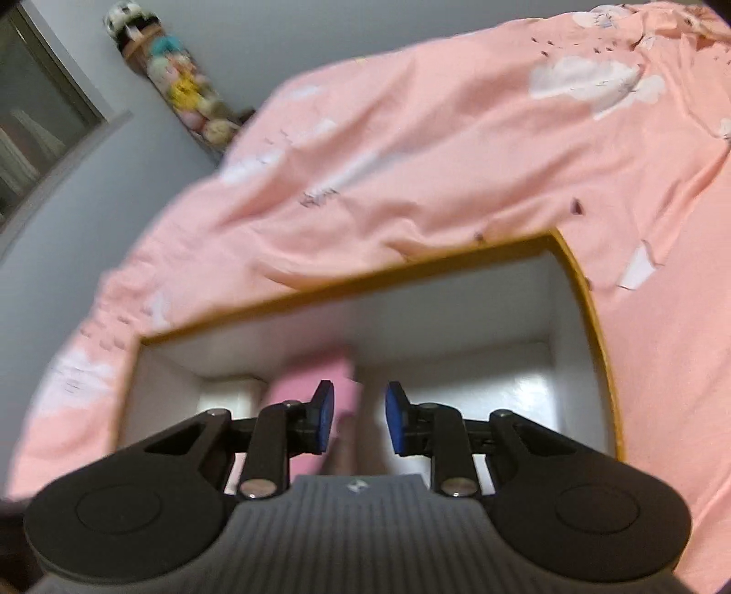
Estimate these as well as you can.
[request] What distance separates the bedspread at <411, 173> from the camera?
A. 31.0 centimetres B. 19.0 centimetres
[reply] A.
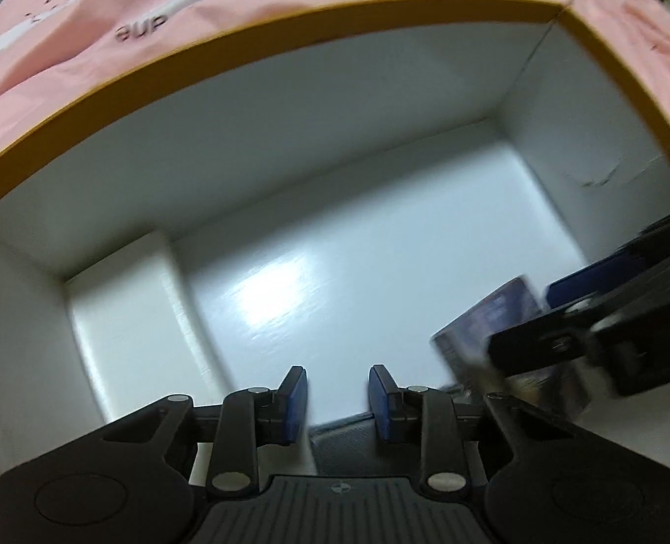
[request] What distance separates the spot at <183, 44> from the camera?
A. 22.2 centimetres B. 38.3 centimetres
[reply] A.
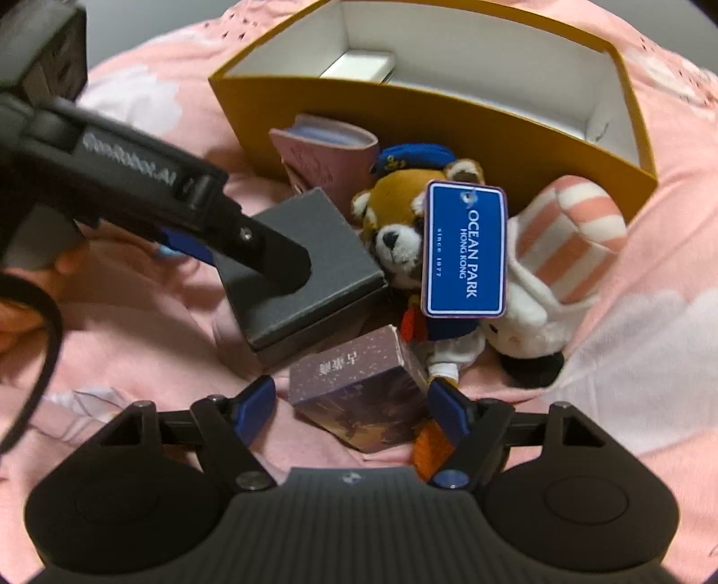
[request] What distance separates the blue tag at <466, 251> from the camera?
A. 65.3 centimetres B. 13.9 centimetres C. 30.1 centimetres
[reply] B.
